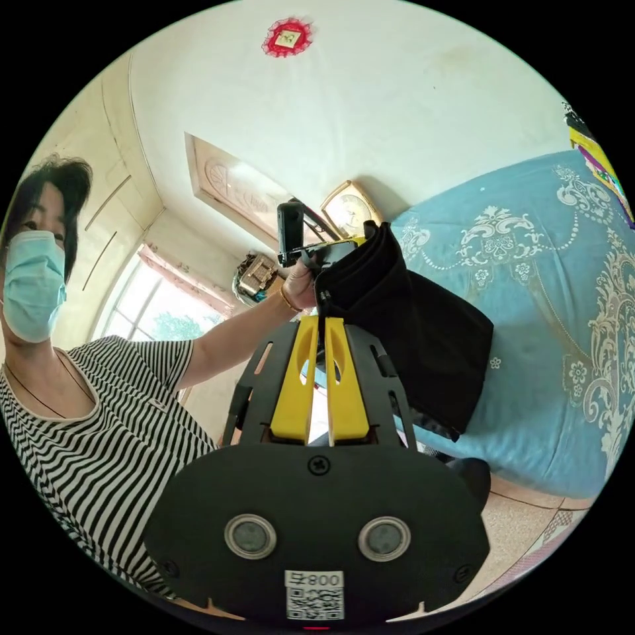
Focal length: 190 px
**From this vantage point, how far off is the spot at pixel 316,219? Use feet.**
It's roughly 3.7 ft from the lens.

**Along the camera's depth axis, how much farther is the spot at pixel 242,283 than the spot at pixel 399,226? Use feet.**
Something like 4.1 ft.

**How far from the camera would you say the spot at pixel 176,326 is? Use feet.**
I'd say 7.8 ft.

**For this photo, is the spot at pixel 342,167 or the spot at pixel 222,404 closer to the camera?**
The spot at pixel 342,167 is in front.

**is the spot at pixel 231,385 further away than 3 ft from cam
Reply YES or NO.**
YES

